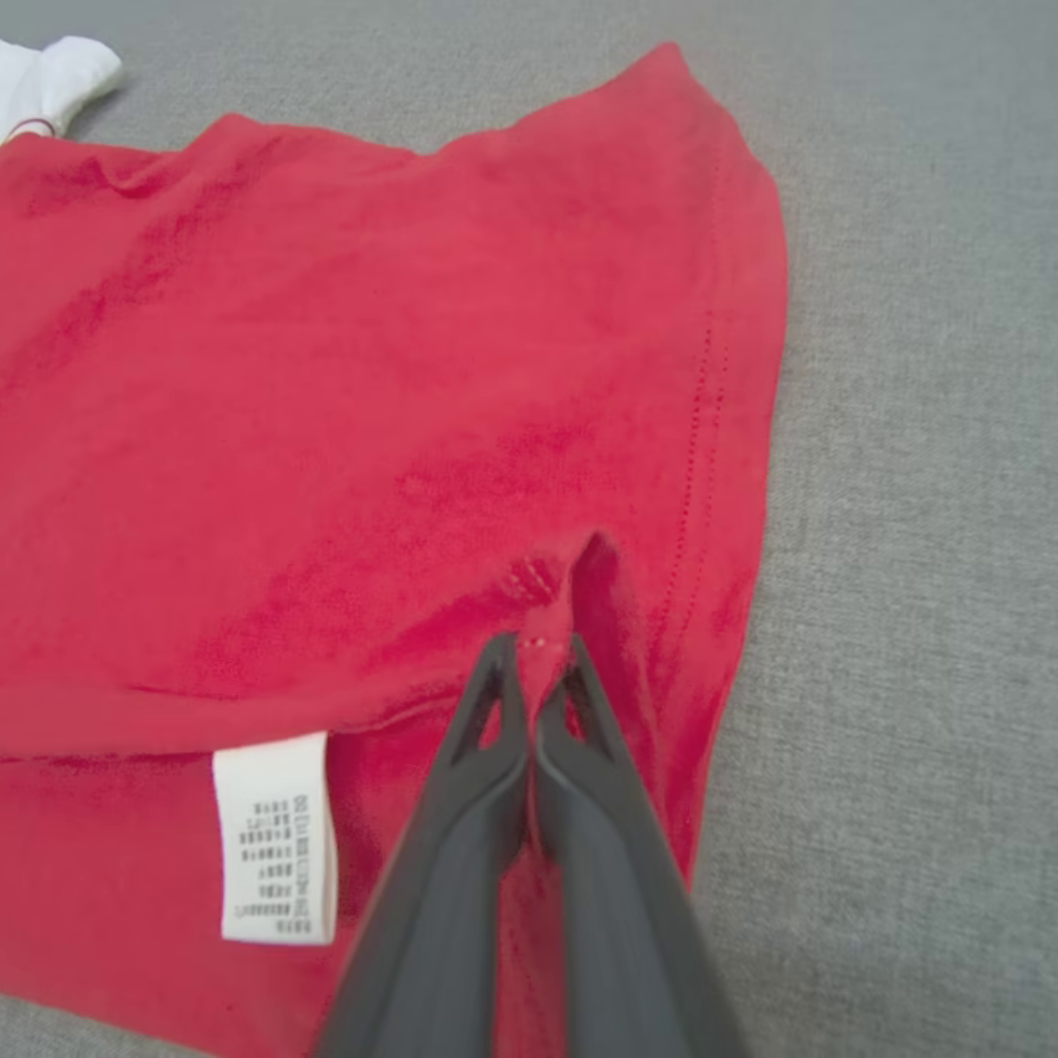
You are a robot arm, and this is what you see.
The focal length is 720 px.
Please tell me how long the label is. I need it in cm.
3.2 centimetres.
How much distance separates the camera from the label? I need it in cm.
11.9 centimetres.
